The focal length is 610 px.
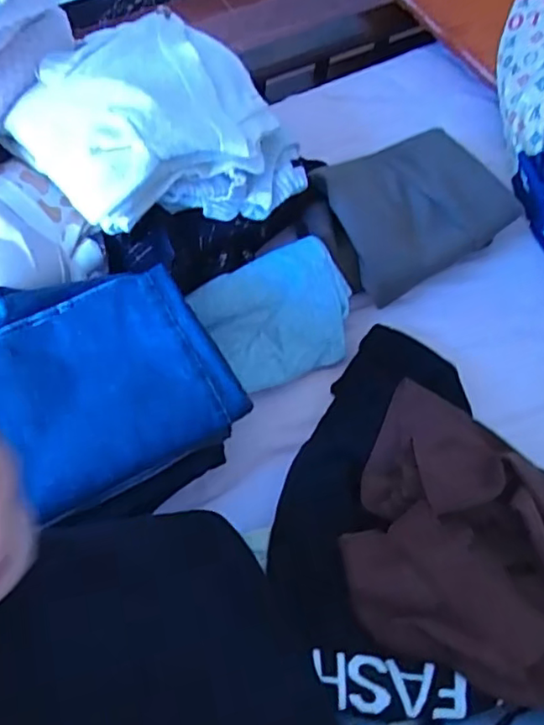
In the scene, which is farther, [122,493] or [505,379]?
[505,379]

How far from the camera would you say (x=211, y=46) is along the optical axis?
2.263ft

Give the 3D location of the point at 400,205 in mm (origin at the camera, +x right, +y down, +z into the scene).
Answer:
(174, -213, 837)

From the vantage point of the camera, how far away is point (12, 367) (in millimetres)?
605

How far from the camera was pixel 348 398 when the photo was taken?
0.738 m

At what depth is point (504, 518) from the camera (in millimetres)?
604

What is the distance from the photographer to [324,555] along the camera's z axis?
22.93 inches

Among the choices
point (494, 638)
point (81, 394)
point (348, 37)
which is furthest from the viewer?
point (348, 37)

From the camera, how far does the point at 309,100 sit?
3.316 feet

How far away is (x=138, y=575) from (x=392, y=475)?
0.276 m

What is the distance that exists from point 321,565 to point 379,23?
89.7cm

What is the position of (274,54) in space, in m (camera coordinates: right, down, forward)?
(0.003, -0.505, 1.011)

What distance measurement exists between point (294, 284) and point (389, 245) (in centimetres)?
15.8

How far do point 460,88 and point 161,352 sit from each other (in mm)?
707

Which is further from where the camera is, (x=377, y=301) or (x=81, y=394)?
(x=377, y=301)

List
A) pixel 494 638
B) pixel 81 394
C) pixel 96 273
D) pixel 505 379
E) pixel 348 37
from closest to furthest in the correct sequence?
1. pixel 494 638
2. pixel 81 394
3. pixel 96 273
4. pixel 505 379
5. pixel 348 37

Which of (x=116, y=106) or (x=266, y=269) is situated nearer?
(x=116, y=106)

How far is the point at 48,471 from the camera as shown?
0.566m

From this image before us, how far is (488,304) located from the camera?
0.839 meters

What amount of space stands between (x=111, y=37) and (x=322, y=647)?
2.193ft

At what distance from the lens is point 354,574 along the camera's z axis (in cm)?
56.7

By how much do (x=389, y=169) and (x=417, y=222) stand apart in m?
0.083

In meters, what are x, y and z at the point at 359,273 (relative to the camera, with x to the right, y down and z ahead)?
(0.115, -0.118, 0.812)
